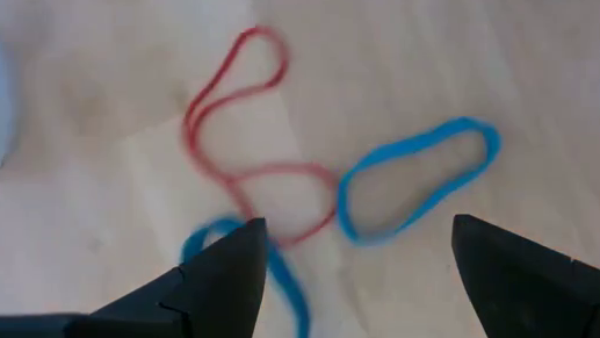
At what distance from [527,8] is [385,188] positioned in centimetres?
9.5

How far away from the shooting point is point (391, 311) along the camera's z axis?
0.175 meters

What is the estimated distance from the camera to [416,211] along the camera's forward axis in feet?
0.548

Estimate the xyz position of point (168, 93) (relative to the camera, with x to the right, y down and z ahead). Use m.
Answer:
(-0.068, -0.039, 0.199)

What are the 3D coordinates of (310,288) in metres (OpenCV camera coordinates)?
(0.005, 0.059, 0.186)

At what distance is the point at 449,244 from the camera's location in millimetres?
164

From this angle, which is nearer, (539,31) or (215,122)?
(539,31)

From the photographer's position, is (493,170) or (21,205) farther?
(21,205)

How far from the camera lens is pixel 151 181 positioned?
208 mm

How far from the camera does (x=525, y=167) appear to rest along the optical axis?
152mm

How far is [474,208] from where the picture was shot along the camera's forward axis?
160 millimetres

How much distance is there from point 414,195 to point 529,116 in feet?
0.190

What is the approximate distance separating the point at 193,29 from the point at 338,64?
7.7 centimetres

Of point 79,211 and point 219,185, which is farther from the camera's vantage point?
point 79,211

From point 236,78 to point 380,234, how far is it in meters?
0.102

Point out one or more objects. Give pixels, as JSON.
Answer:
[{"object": "red band", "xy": [270, 167]}, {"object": "blue band", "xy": [419, 175]}]

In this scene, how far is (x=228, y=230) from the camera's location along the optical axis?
19.6 centimetres

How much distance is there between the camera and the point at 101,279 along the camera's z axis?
224 mm
